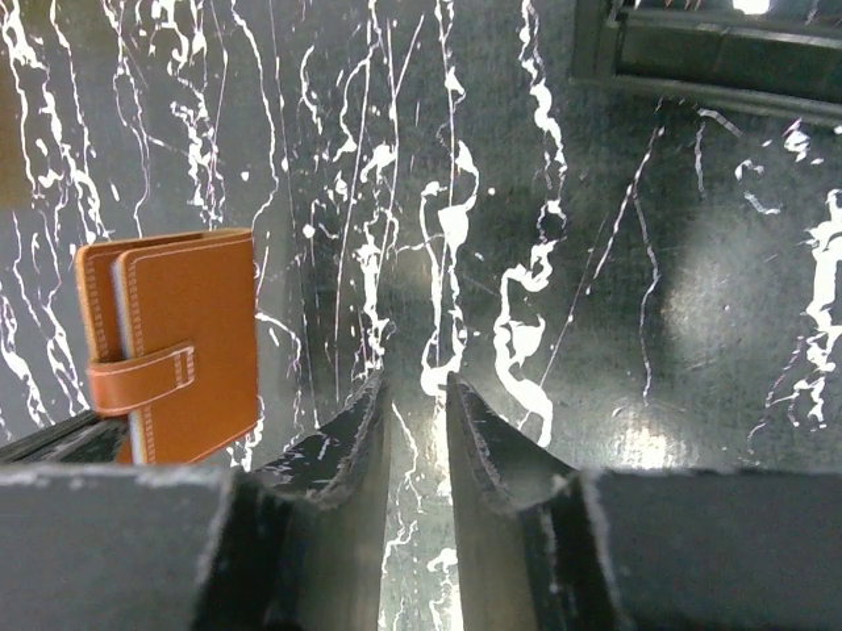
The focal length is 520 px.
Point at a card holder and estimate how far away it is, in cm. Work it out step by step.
Location: (167, 301)
Endpoints: (90, 359), (256, 339)
Size in the image = √((256 − 90)² + (359 − 339)²) = 167 px
True size ≈ 6.9 cm
Depth = focal length × true size / size in the image = 520 × 6.9 / 167 = 21.5 cm
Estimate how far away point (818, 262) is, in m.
0.19
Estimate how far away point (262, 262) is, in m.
0.28
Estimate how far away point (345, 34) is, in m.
0.24
